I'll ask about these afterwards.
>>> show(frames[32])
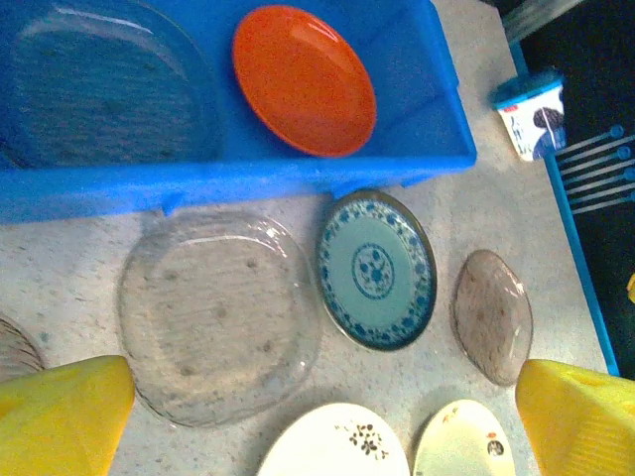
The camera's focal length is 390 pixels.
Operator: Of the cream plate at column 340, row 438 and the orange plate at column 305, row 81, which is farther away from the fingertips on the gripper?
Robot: the orange plate
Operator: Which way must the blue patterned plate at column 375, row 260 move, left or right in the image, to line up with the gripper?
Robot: left
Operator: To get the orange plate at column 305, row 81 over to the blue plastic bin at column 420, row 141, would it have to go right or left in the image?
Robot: right
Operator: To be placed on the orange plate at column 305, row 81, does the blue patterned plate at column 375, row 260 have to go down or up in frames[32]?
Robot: up
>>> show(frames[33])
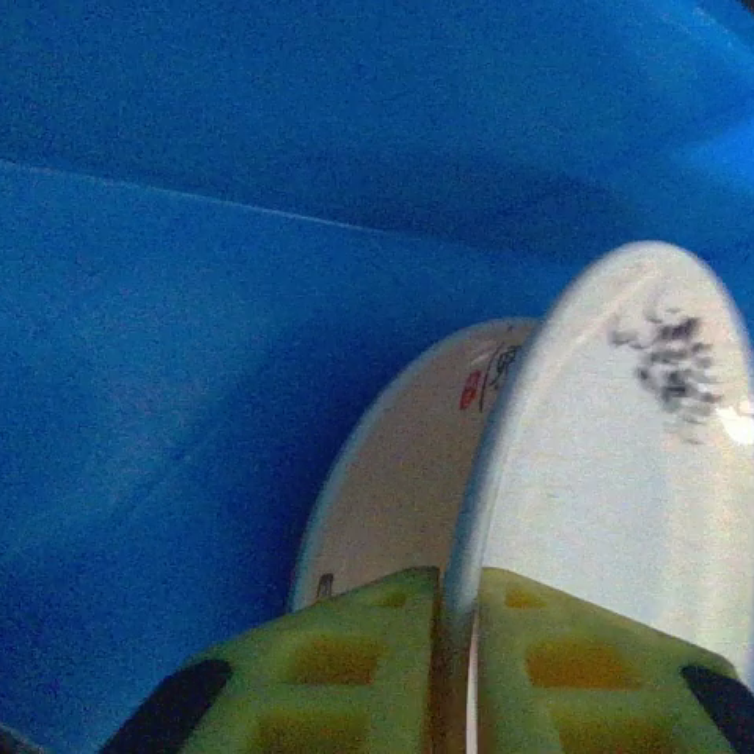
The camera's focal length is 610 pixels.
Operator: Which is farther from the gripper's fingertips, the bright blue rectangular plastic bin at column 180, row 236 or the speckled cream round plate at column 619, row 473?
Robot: the bright blue rectangular plastic bin
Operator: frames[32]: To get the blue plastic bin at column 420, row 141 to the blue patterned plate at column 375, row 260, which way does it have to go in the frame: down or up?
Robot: down
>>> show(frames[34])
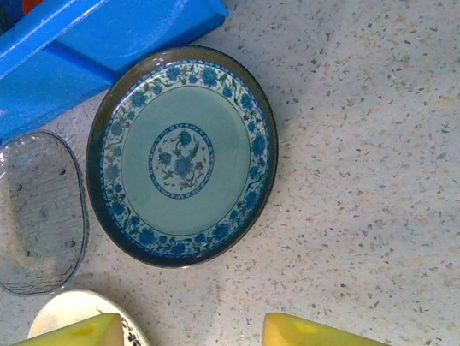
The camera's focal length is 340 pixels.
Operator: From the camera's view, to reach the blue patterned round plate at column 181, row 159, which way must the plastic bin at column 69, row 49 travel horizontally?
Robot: right
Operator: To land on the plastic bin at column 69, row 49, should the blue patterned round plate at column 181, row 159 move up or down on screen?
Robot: up
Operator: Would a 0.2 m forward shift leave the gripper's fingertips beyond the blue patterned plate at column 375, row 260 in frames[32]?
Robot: no
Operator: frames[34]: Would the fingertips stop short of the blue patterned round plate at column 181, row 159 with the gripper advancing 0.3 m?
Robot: no
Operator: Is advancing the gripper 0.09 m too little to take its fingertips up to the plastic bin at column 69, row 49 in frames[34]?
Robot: yes
